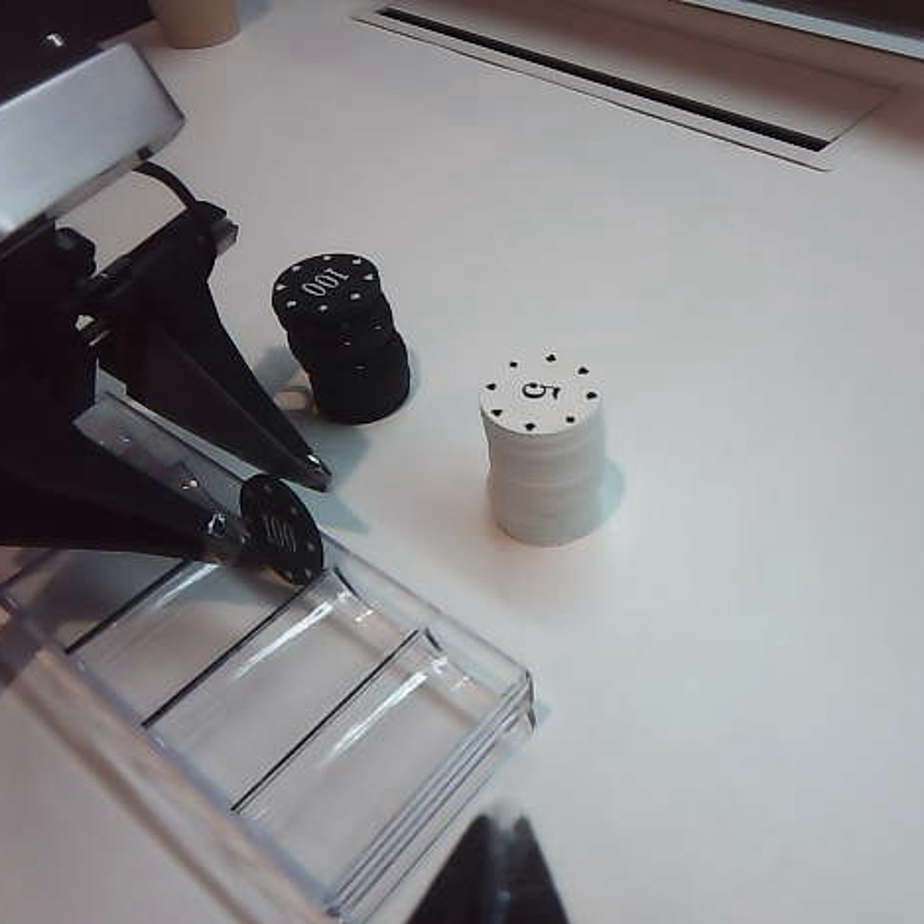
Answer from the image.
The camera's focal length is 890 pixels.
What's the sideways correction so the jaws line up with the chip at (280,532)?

9.0 cm left

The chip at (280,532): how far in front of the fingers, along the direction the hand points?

16.5 cm

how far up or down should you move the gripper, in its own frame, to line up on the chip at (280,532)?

8.2 cm down

